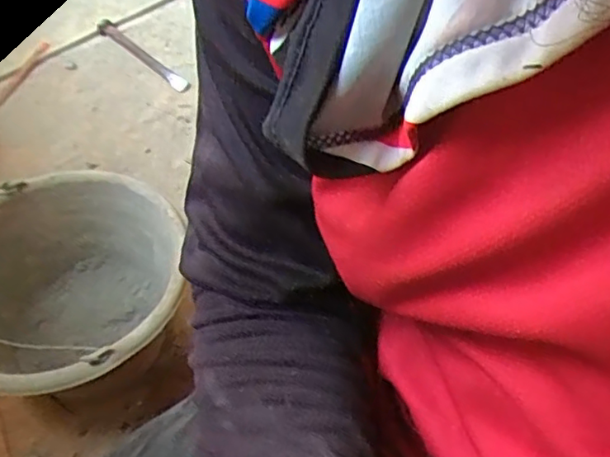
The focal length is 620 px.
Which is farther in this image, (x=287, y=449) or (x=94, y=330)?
(x=94, y=330)

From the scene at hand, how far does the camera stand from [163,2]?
108.1 centimetres

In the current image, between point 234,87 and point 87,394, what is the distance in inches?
19.82

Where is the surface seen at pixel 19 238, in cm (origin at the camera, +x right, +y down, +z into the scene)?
(-29.8, 1.1, 65.0)

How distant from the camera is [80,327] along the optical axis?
0.693 metres

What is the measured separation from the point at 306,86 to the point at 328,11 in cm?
2.3

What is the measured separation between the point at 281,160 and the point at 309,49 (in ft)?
0.303

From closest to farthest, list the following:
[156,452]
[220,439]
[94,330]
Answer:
1. [220,439]
2. [156,452]
3. [94,330]

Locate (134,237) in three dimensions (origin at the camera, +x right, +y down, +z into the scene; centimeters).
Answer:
(-20.0, 1.0, 72.8)

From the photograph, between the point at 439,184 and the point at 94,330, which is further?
the point at 94,330

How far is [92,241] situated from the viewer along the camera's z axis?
0.735 metres

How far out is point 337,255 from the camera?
25.3cm

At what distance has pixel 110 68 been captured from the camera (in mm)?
1023

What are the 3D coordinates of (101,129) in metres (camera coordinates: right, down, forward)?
(-0.306, -0.149, 0.935)

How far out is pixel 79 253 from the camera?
742 millimetres

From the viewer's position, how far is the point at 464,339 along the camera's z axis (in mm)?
259

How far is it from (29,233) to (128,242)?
0.111m

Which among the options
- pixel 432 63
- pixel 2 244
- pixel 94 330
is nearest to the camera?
pixel 432 63

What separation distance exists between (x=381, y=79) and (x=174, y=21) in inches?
37.81

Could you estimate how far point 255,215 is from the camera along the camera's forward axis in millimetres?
292

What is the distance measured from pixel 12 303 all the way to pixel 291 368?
507 mm

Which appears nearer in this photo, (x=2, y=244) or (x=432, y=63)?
(x=432, y=63)

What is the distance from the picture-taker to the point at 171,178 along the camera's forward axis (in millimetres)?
853
